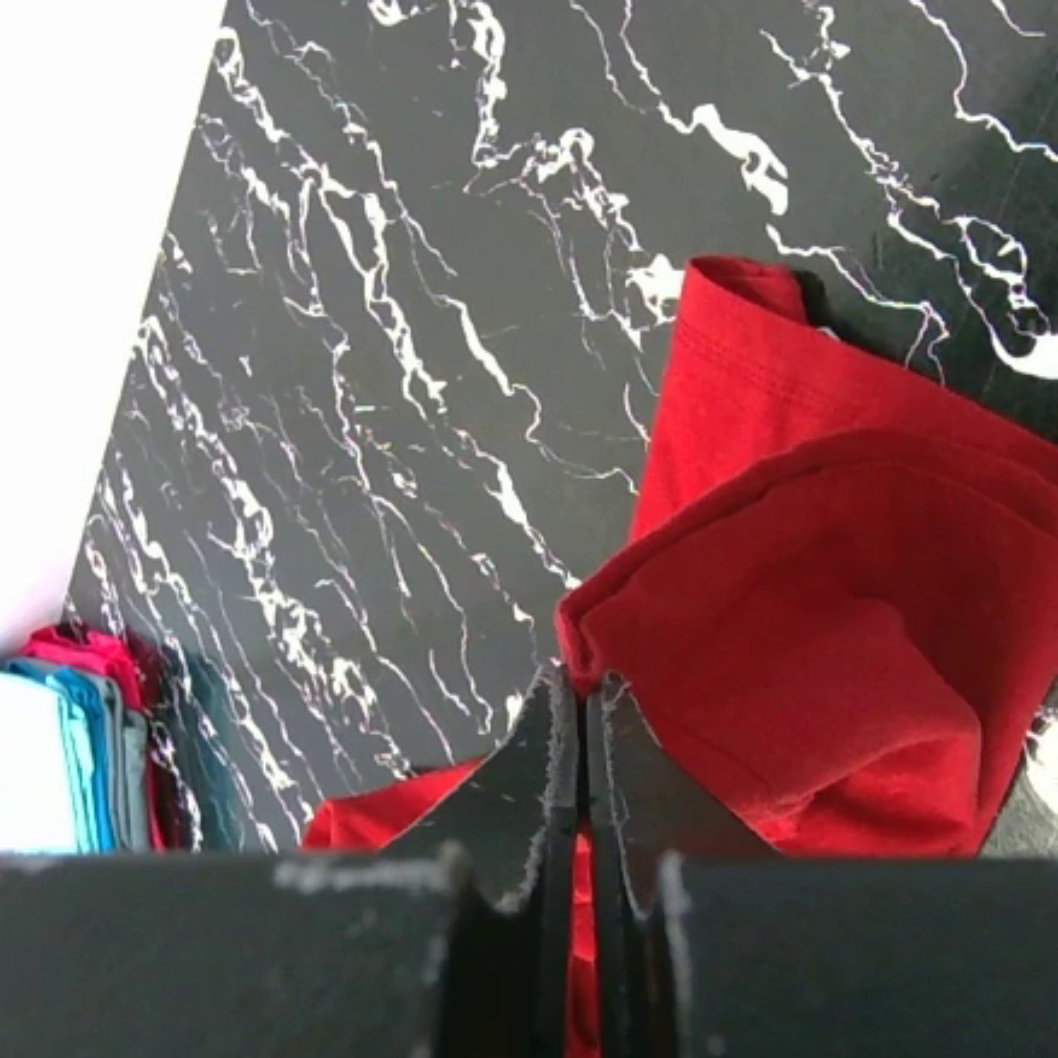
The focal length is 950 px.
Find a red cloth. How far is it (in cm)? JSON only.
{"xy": [870, 491], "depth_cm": 25.6}
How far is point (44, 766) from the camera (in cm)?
77.7
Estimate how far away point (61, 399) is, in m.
0.687
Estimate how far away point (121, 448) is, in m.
0.728
